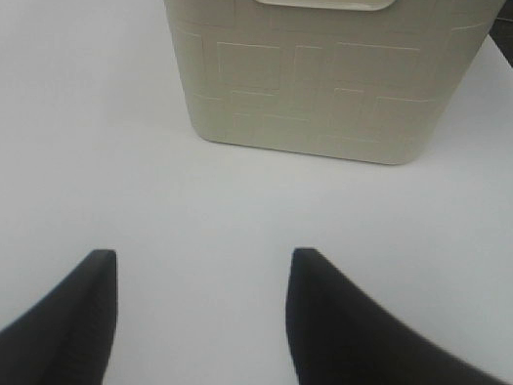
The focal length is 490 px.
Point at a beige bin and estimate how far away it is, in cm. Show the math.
Pixel: (309, 86)
Edge pixels: (174, 52), (477, 52)
Apparent size = 477 - 174 = 303 px
Real size: about 21.6 cm
Distance = focal length * real size / apparent size = 490 * 21.6 / 303 = 34.9 cm
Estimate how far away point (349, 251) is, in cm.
39.2
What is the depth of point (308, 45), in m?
0.35
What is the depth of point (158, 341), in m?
0.35
